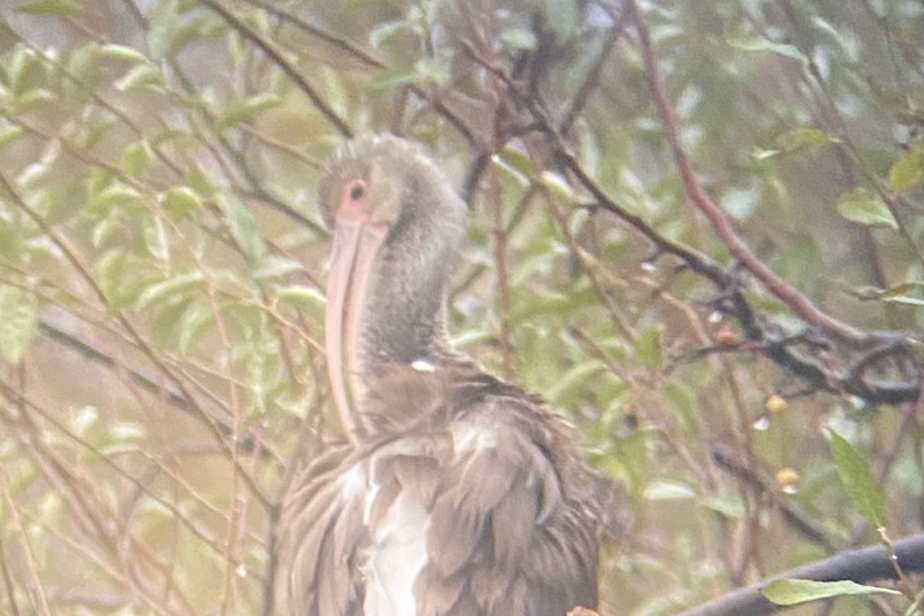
Q: How far does the camera sit from the green leaf at pixel x=818, y=589?
A: I'd say 1.12 m.
Q: Estimate how far from the lens point x=899, y=198 is.
A: Maybe 1.23 m.
Q: Camera distance of point x=733, y=136?
A: The camera is 1.24 m from point x=733, y=136.
Q: What's the range from the camera to point x=600, y=369?
A: It's about 1.21 m away.
Q: Any idea how far the green leaf at pixel x=818, y=589 is from point x=733, y=136?
A: Somewhere around 0.28 m.
Q: How far does the camera sit from point x=797, y=0?
A: 1.26 m or so.
